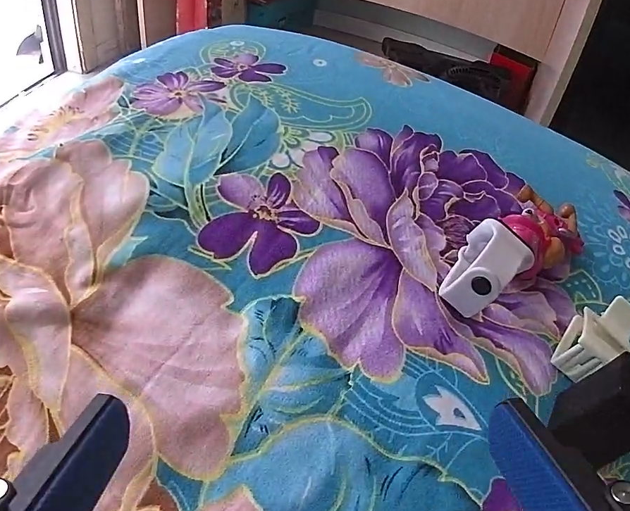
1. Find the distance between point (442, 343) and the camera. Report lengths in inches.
approx. 8.2 in
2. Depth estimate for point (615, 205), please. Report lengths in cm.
approx. 30.3 cm
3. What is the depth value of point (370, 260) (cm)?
approx. 23.5 cm
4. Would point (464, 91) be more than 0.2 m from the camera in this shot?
yes
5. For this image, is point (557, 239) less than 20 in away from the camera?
yes
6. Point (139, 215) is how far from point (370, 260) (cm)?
approx. 13.1 cm
